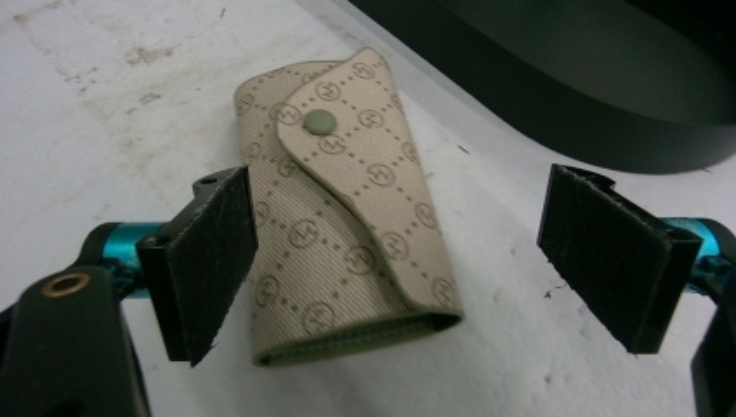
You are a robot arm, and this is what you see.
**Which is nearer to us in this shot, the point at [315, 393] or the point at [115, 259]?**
the point at [115, 259]

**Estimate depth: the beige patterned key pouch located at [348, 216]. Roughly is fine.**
11 centimetres

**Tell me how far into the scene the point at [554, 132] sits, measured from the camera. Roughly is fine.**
16 centimetres

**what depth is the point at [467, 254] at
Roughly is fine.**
13 centimetres

